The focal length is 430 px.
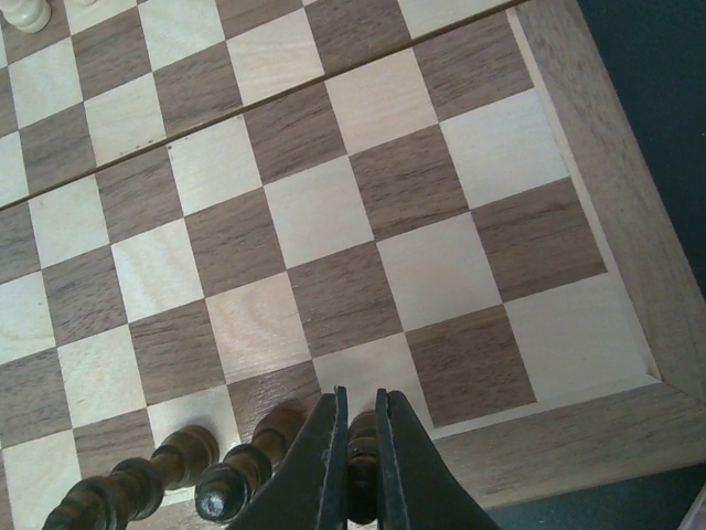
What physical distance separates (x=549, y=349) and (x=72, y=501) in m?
0.126

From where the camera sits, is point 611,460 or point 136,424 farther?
point 136,424

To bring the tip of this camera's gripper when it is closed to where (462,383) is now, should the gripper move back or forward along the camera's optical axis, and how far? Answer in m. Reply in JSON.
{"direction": "forward", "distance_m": 0.032}

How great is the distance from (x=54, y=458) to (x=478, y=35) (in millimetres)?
204

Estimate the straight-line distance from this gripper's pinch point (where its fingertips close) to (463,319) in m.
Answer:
0.050

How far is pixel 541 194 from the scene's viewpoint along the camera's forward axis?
128 mm

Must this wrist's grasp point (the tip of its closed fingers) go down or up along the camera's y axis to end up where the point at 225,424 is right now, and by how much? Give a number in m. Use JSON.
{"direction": "down", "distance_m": 0.018}

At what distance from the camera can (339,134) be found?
0.143m

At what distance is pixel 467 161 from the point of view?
0.438ft

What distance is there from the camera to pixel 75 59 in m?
0.167

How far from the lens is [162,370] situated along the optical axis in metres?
0.147

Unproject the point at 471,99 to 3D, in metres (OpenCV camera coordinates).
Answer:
(0.039, -0.052, 0.135)

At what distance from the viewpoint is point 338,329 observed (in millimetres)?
137

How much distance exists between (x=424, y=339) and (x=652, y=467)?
0.070 m

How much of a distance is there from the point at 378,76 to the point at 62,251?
131 mm

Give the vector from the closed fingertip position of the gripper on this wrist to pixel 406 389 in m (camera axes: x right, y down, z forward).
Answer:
(0.015, 0.004, 0.035)

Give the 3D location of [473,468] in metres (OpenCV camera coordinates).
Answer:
(0.037, 0.059, 0.125)

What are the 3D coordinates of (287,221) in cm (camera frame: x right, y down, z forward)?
(-2.0, -1.5, 14.3)

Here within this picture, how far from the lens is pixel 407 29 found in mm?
141

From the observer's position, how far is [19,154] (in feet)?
0.550

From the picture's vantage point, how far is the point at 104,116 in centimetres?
16.2

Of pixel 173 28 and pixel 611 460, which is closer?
pixel 611 460

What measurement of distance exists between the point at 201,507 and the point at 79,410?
0.289 feet

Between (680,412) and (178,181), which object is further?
(178,181)

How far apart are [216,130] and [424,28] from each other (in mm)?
78
